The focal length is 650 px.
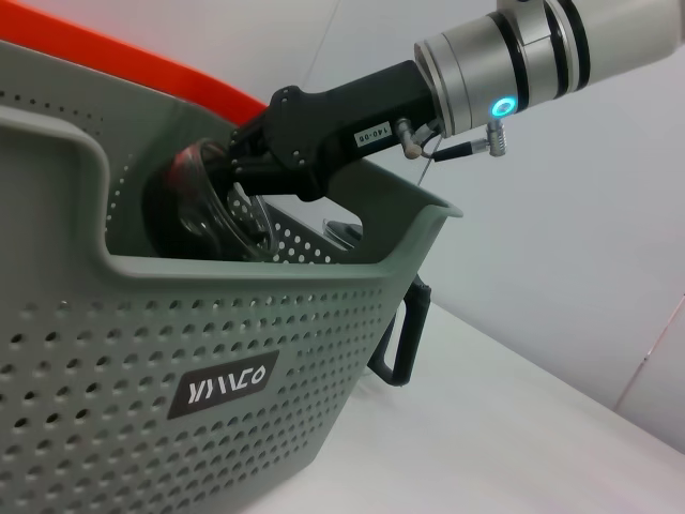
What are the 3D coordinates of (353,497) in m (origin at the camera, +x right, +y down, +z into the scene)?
(0.011, 0.151, 0.418)

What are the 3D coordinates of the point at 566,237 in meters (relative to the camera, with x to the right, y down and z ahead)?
(0.311, -0.032, 0.885)

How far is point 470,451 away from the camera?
0.55m

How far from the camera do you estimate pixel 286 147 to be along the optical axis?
38.3cm

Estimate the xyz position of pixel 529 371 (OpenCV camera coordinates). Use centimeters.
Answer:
(25.0, 14.3, 84.9)

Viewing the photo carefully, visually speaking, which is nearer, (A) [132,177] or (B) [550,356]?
(A) [132,177]

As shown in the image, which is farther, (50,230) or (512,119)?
(512,119)

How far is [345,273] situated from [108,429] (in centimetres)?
11.6

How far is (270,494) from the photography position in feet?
1.25

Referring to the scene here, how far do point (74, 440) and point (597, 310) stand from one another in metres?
0.79

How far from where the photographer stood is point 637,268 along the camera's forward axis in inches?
33.38

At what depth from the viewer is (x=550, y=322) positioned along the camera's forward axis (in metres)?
0.90

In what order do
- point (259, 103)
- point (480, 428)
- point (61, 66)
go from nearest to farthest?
point (61, 66)
point (259, 103)
point (480, 428)

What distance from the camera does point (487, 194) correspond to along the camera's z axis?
929 mm

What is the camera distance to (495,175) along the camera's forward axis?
3.024 ft

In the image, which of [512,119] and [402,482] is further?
[512,119]

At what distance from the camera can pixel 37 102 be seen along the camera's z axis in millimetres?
413

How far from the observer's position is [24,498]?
0.21 m

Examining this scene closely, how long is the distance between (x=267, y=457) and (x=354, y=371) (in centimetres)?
7.9

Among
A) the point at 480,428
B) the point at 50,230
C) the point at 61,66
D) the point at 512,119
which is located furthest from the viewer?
the point at 512,119

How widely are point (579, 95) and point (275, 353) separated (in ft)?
2.35

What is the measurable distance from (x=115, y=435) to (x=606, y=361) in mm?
780

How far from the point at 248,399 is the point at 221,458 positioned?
31 millimetres
